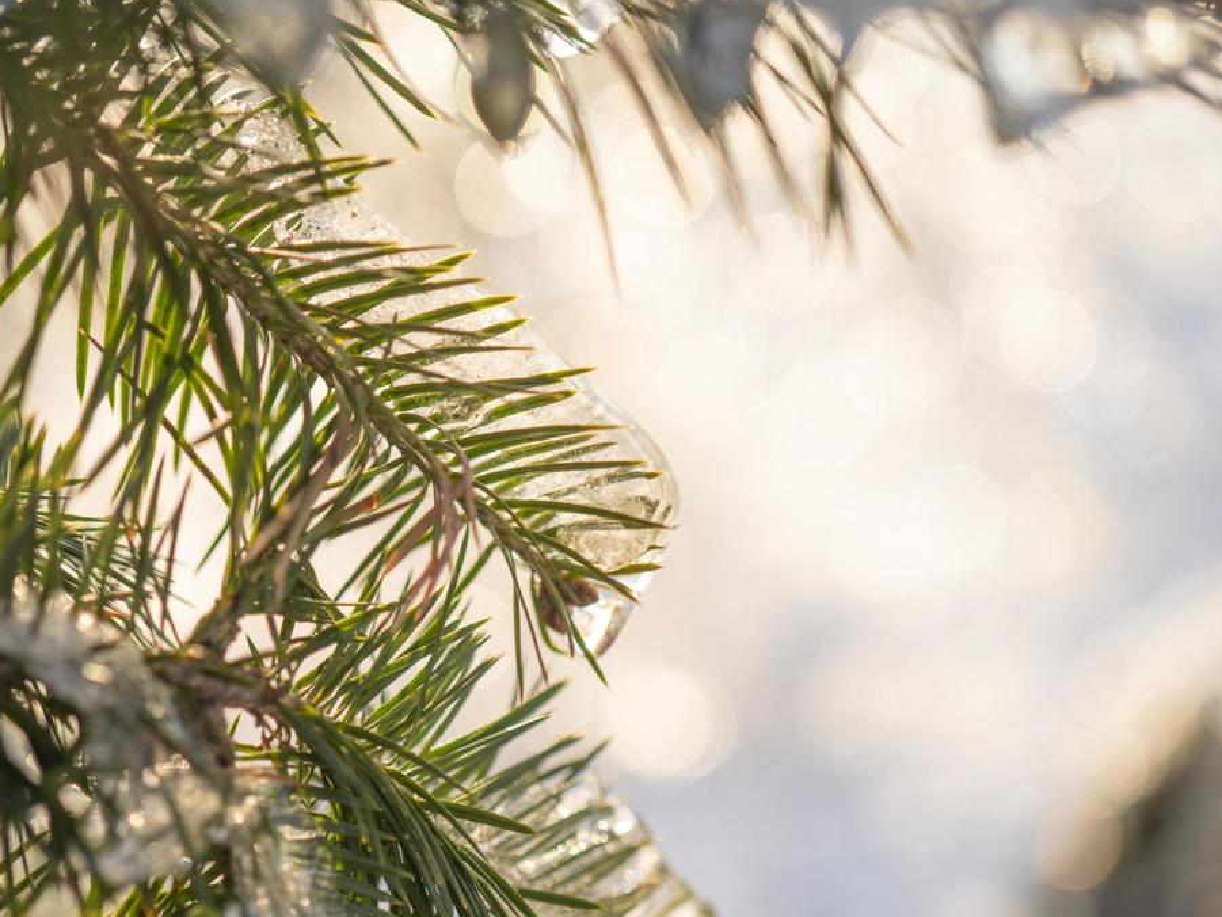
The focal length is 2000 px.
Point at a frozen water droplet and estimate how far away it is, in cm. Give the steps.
Location: (501, 76)
Edge pixels: (497, 7), (507, 143)
Size in the image = √((507 − 497)² + (143 − 7)²) = 136 px
Actual size ≈ 1.7 cm
Depth = focal length × actual size / size in the image = 2000 × 1.7 / 136 = 25.0 cm
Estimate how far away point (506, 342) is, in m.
0.29
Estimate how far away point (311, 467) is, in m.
0.28
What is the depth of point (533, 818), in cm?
31.9
